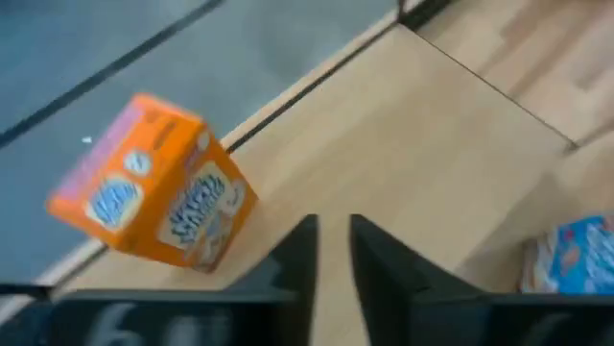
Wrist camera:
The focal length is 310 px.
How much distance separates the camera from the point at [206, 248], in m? 0.207 metres
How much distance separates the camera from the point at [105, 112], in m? 1.121 metres
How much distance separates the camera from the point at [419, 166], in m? 0.259 metres
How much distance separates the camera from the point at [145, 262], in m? 0.243 metres
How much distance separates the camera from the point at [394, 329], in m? 0.066 metres
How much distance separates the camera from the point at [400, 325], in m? 0.063 metres
